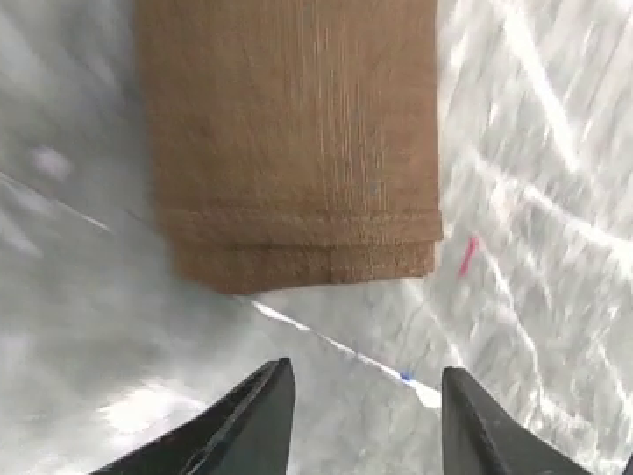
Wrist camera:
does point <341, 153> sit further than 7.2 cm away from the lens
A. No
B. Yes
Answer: B
